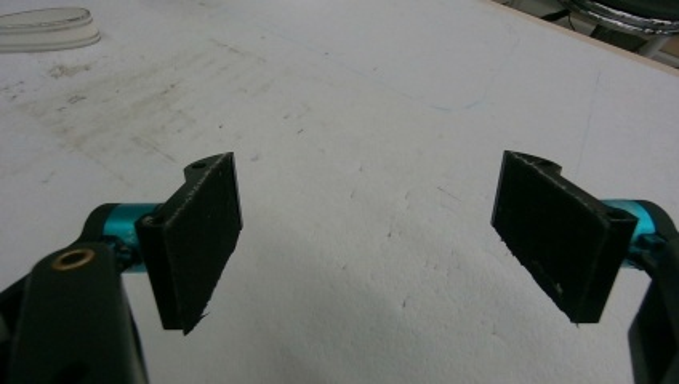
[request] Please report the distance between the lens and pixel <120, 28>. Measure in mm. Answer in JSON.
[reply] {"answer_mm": 247}
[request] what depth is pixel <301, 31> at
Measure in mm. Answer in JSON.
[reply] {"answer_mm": 274}
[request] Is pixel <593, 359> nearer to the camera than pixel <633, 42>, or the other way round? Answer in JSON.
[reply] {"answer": "pixel <593, 359>"}
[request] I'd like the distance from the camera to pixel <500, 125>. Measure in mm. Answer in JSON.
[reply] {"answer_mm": 226}
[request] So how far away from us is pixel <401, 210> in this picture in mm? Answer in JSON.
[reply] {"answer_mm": 171}
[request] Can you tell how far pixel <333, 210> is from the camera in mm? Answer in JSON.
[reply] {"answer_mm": 167}
